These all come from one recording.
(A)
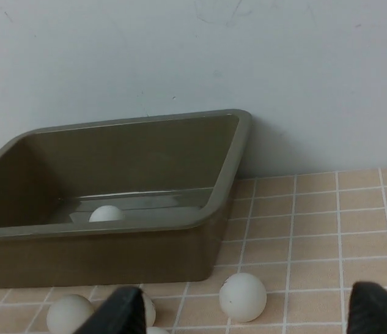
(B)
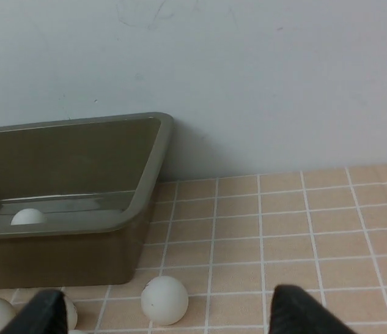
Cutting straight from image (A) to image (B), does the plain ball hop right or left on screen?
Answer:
left
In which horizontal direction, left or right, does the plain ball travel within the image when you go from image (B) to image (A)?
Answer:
right
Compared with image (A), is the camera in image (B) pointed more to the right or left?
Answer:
right
